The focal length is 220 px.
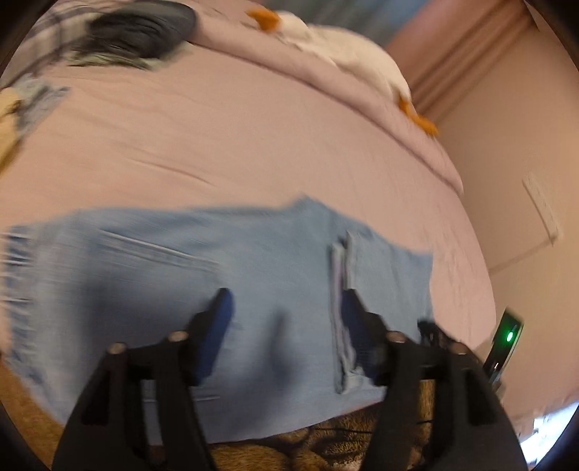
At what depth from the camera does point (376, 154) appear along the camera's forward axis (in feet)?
1.560

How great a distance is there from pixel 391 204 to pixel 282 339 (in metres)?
0.323

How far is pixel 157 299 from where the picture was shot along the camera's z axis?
0.445 feet

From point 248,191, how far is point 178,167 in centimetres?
7.9

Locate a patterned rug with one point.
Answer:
(326, 442)

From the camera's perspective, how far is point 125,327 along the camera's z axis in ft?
0.371

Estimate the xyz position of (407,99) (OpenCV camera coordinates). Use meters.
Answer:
(0.473, -0.557, 0.682)

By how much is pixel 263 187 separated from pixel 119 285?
0.579ft

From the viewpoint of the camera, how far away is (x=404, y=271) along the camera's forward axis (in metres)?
0.296

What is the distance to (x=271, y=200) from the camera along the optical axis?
0.781ft

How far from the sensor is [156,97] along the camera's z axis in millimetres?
230

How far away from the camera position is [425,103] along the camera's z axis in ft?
3.966

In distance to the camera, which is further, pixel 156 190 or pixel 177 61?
pixel 177 61

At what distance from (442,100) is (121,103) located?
1890 millimetres

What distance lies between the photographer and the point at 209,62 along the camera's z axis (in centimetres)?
35.1

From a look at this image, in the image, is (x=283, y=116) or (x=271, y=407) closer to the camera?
(x=271, y=407)

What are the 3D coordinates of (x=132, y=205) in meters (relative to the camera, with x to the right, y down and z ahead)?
(-0.137, -0.028, 0.157)

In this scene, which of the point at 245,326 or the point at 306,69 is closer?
the point at 245,326
